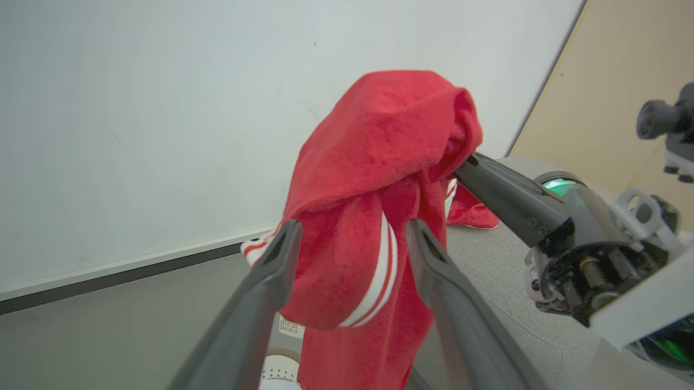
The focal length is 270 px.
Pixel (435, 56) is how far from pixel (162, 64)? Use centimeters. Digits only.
78.7
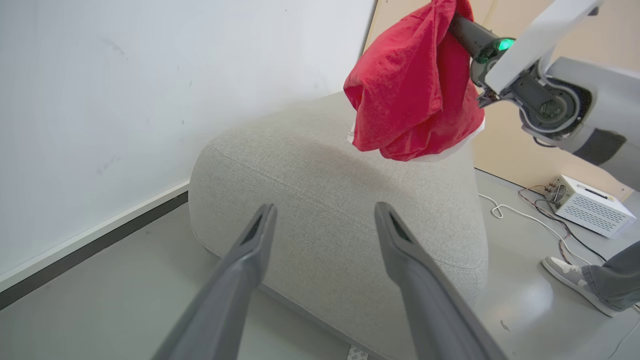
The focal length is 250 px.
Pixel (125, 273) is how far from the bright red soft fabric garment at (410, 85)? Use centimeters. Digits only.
68.1
